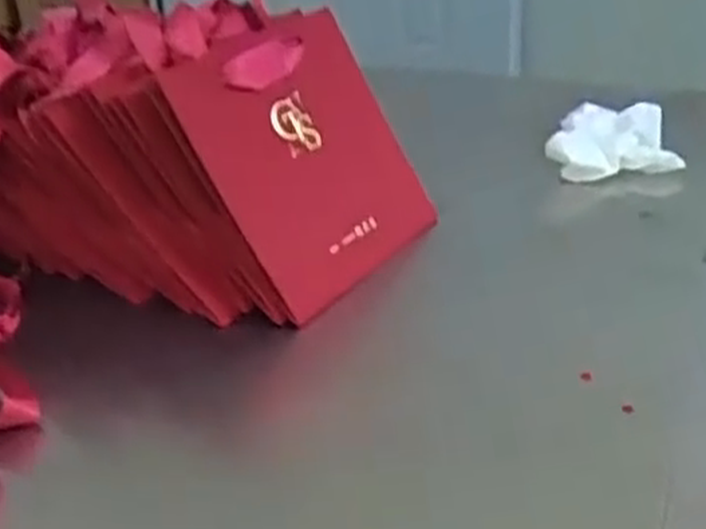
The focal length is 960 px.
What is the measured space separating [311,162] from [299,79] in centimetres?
4.5

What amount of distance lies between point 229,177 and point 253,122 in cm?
3.2

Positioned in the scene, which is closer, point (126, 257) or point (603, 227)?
point (126, 257)

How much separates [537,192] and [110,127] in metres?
0.276

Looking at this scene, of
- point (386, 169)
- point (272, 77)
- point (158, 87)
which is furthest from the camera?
point (386, 169)

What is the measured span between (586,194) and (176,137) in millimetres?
280

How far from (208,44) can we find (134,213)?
9.8cm

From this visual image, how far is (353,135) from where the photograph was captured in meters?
0.547

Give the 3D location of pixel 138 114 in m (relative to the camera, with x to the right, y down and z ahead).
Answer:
(-0.104, -0.073, 0.467)

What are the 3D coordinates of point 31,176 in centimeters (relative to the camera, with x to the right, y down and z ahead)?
(-17.0, -4.7, 50.9)

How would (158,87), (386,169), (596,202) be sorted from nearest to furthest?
(158,87), (386,169), (596,202)

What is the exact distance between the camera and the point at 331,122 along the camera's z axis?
0.542m

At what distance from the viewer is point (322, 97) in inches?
20.98

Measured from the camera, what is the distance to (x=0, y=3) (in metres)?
2.390

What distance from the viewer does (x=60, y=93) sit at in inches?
19.34

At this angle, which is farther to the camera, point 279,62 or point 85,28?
point 85,28

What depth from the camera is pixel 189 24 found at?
19.72 inches

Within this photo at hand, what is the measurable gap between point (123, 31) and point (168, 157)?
0.279ft

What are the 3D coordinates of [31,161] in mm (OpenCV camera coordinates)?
(-168, -54, 502)

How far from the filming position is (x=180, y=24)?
0.498 metres

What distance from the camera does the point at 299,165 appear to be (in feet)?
1.682

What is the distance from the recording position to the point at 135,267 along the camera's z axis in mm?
499

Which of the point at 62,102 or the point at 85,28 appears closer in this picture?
the point at 62,102
